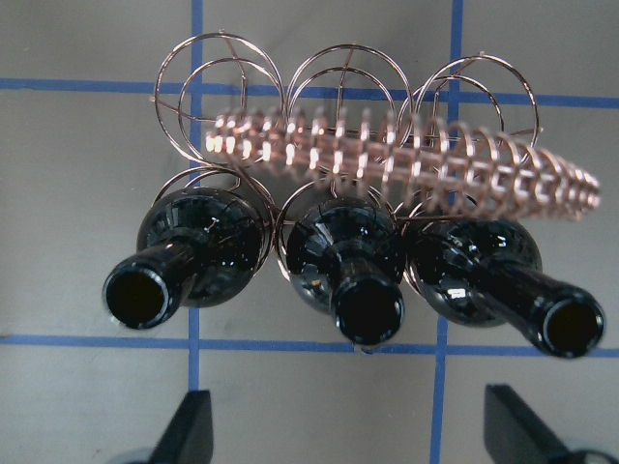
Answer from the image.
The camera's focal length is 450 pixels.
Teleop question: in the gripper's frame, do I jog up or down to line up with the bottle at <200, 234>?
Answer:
up
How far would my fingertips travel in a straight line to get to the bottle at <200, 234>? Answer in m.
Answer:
0.113 m
